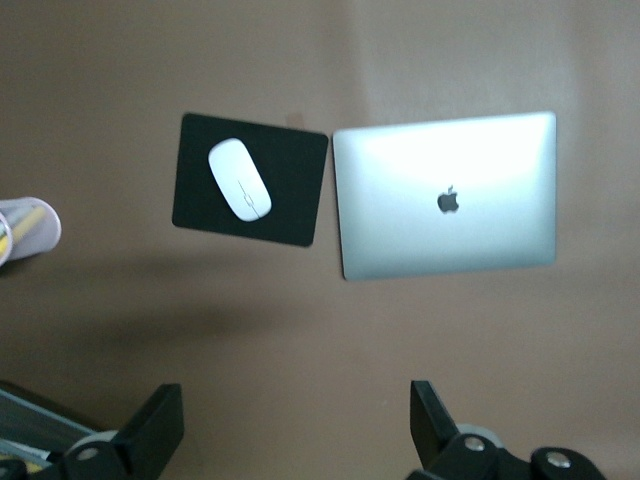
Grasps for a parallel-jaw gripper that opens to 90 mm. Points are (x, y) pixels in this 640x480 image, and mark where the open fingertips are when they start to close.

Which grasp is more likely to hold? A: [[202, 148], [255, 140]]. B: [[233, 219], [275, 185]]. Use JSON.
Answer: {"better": "B", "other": "slips"}

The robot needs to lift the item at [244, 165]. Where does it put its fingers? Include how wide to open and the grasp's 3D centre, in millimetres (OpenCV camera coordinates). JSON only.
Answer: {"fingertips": [[217, 192], [265, 168]], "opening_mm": 76, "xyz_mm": [-114, -89, 539]}

